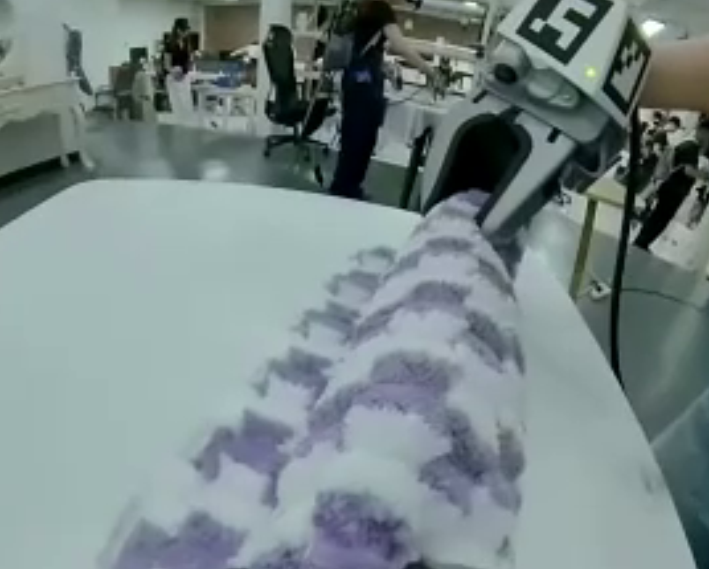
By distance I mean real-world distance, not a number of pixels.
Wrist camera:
<question>Work out how far the point at x=255, y=504 is from the point at x=273, y=475. Use a full sentence.</question>
<answer>The distance of the point at x=255, y=504 from the point at x=273, y=475 is about 0.7 inches.</answer>
<question>How much distance separates the camera from the point at x=273, y=475? Use a full sentence.</question>
<answer>In camera coordinates, the point at x=273, y=475 has a depth of 6.6 inches.</answer>
<question>Guess how far the point at x=207, y=337 is from the lens. Use a full sentence.</question>
<answer>The camera sees the point at x=207, y=337 at a depth of 9.8 inches.</answer>
<question>From the camera, how far is the point at x=1, y=350? Use a full sentence.</question>
<answer>In this image, the depth of the point at x=1, y=350 is roughly 8.2 inches.</answer>
<question>Quick one: depth of the point at x=11, y=482? Use a full sentence.</question>
<answer>The z-distance from the camera to the point at x=11, y=482 is 5.4 inches.</answer>
<question>quick q: the point at x=255, y=504 under 10 inches from the cam? Yes or no?</question>
<answer>Yes</answer>
<question>What's the camera's distance to the point at x=543, y=522? Use a full sentence.</question>
<answer>The estimated depth of the point at x=543, y=522 from the camera is 6.7 inches.</answer>
